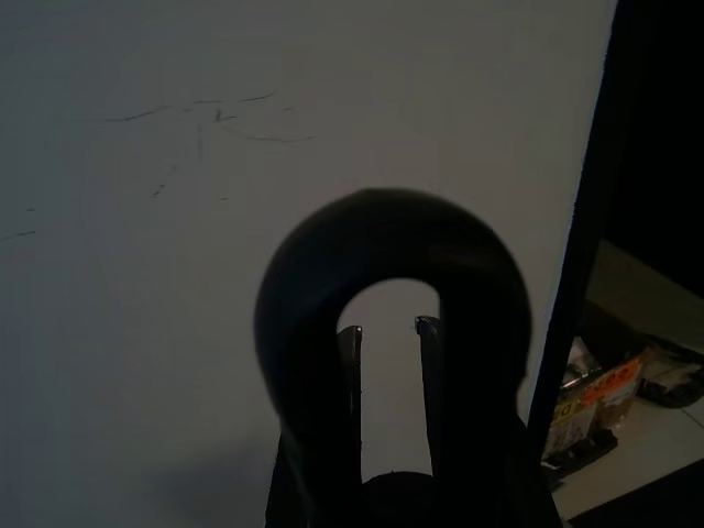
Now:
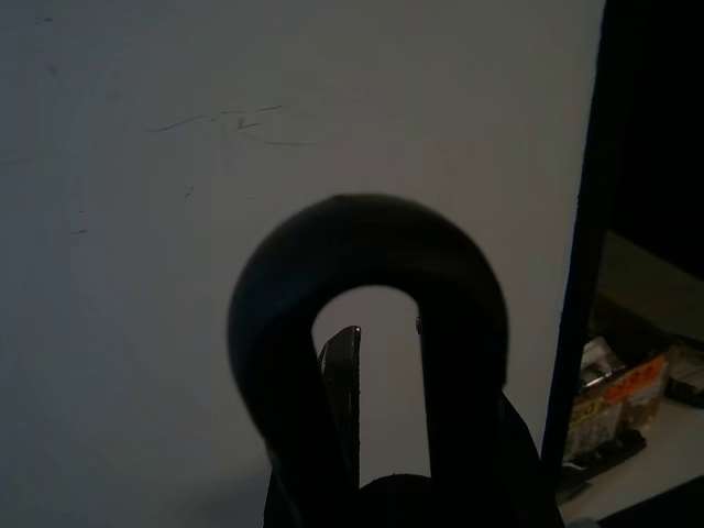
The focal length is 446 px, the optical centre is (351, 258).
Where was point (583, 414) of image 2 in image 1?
[560, 414]
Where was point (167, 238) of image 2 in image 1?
[145, 232]
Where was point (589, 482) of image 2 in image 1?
[562, 481]
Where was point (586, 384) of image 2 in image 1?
[564, 385]
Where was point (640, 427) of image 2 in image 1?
[612, 426]
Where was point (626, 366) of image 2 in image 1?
[602, 368]
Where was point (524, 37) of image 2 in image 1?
[532, 34]
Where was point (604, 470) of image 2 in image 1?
[577, 468]
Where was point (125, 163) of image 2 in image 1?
[100, 149]
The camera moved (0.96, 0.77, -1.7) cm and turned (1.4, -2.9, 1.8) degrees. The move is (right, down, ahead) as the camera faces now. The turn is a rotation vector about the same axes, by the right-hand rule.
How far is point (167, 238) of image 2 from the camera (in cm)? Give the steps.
Match in image 1: (145, 232)
Lens distortion: small
Corrected for the turn = (145, 232) rotated by (-1.4, 2.9, -1.8) degrees = (171, 249)
Parallax in y = 249 - 238 = 11 px
Pixels from centre = 249 - 258 = -9 px
Depth = (focal length * move down - pixels from centre * move ahead) / parallax = (446 * 0.77 - (-9) * (-1.7)) / 11 = (343.42 - 15.3) / 11 = 328.12 / 11 = 29.8 cm
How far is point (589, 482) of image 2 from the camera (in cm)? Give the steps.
Match in image 1: (562, 481)
Lens distortion: small
Corrected for the turn = (562, 481) rotated by (-1.4, 2.9, -1.8) degrees = (601, 494)
Parallax in x = 601 - 589 = 12 px
Pixels from centre = 601 - 351 = 250 px
Depth = (focal length * move right - pixels from centre * move ahead) / parallax = (446 * 0.96 - 250 * (-1.7)) / 12 = (428.16 - (-425)) / 12 = 853.16 / 12 = 71.1 cm
